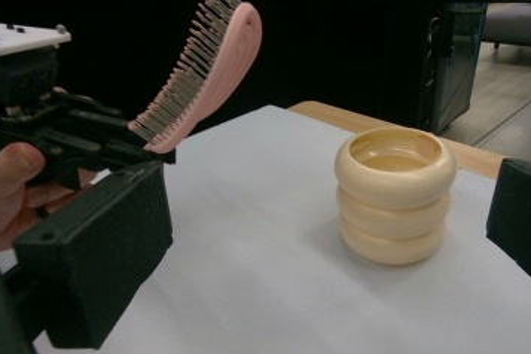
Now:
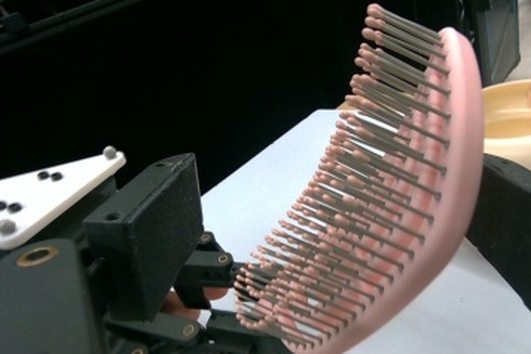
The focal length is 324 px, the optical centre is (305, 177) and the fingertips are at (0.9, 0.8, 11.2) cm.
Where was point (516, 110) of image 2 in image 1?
[407, 151]
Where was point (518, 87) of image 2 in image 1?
[412, 133]
